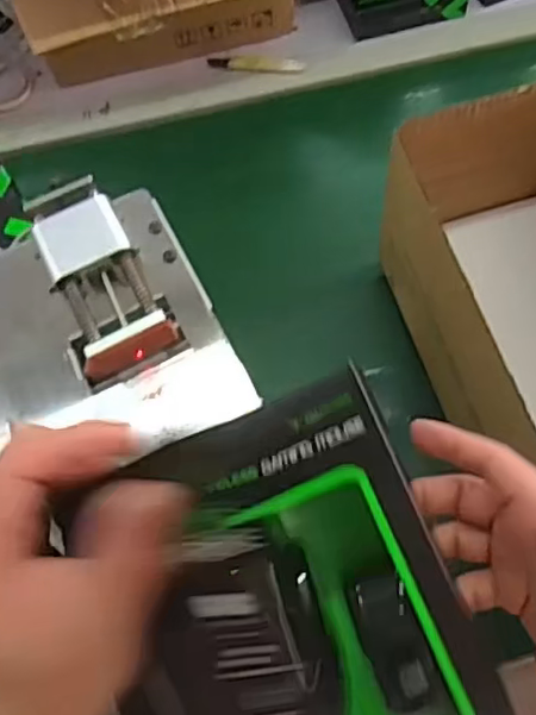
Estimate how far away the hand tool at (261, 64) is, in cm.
93.0
